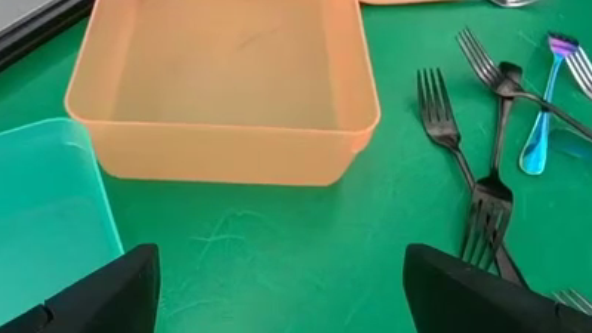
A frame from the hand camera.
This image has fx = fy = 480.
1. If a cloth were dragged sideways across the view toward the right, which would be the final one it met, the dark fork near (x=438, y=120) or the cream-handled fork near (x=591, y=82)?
the cream-handled fork
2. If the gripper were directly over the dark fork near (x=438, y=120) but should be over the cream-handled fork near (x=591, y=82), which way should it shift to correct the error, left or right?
right
